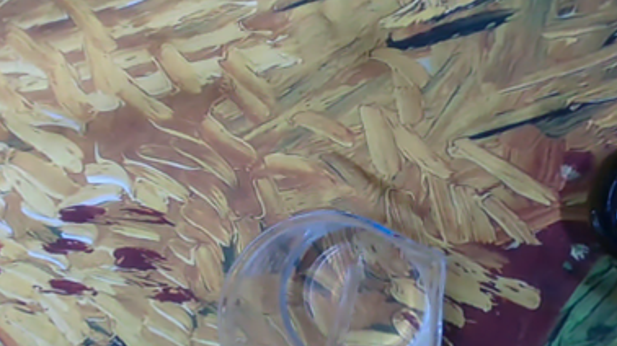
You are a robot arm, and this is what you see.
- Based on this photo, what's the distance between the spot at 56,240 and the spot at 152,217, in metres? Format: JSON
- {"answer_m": 0.056}
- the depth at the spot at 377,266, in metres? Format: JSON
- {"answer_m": 0.376}
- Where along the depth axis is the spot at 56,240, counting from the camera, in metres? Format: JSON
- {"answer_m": 0.405}
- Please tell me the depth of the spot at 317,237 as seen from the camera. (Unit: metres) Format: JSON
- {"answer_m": 0.380}
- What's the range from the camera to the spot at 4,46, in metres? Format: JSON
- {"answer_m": 0.414}
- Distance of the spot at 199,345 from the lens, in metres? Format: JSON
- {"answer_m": 0.389}
